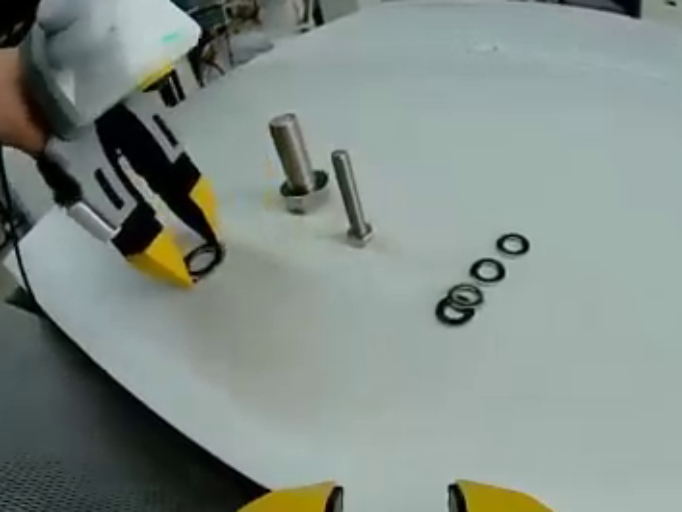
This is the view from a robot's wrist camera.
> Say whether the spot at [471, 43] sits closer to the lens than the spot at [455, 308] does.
No.
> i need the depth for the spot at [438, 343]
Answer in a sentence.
The distance from the camera to the spot at [438, 343] is 18.5 cm.
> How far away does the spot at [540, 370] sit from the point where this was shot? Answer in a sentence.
From where the picture was taken, the spot at [540, 370] is about 16.1 cm away.
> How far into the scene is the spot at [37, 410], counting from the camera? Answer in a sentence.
The camera is separated from the spot at [37, 410] by 21.4 cm.
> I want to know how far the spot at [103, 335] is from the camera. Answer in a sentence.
The camera sees the spot at [103, 335] at a depth of 25.0 cm.
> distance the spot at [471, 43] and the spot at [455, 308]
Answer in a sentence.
The spot at [471, 43] and the spot at [455, 308] are 52.8 cm apart.
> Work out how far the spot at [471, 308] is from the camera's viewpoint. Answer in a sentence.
In camera coordinates, the spot at [471, 308] has a depth of 19.5 cm.
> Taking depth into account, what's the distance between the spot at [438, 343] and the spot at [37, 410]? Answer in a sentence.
The distance from the spot at [438, 343] to the spot at [37, 410] is 27.4 cm.
